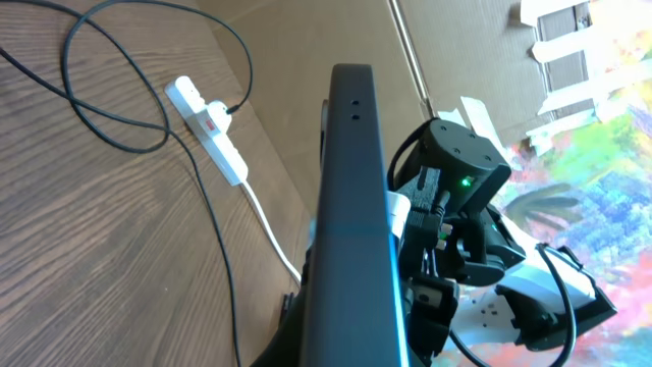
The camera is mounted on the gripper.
Tell me the distance from the viewpoint to point [131, 86]. In cm, please. Digits only.
Answer: 44.8
From where this photo was taken, how far away is point [142, 23]? In cm, please. Digits only.
Answer: 52.9
is point [150, 173] more distant from the lens than point [154, 17]
Answer: no
What's the camera's distance to point [442, 15]? In cm, please. Digits only.
Answer: 78.7
Is point [512, 234] nearer the camera than point [290, 107], or is it the reverse?
Answer: point [512, 234]
